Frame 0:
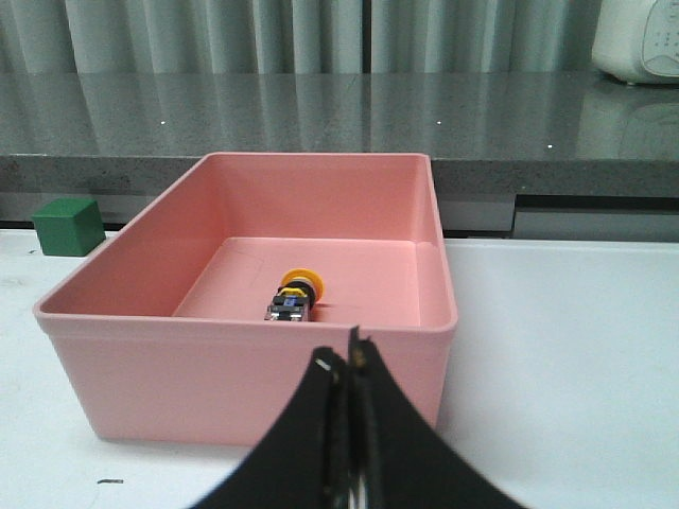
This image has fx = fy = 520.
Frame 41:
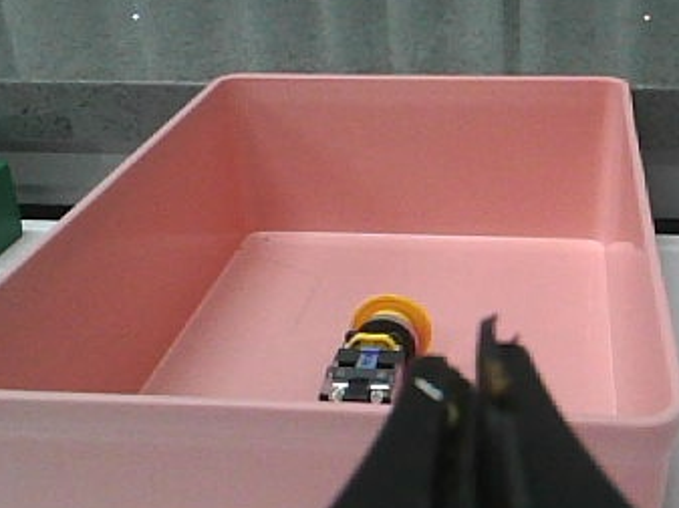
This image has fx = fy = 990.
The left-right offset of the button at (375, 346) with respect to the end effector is 38 mm left.
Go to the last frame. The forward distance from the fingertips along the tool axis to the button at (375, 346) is 269 mm.
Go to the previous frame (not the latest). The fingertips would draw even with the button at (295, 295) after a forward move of 280 mm.
